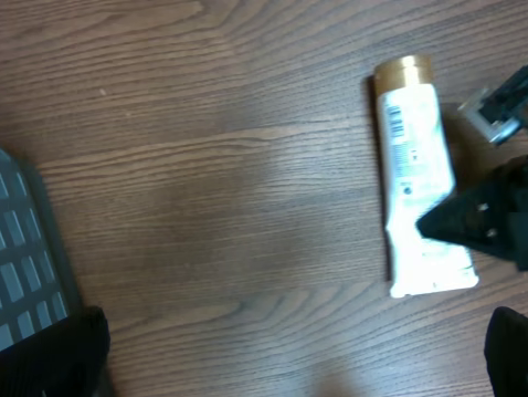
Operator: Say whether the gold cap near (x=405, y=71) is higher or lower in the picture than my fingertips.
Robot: higher
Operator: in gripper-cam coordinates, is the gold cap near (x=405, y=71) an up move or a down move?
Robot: up
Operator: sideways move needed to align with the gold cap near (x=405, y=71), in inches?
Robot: right: 3.7
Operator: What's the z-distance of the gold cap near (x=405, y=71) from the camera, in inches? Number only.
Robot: 11.6
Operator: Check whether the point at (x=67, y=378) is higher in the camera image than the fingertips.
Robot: no
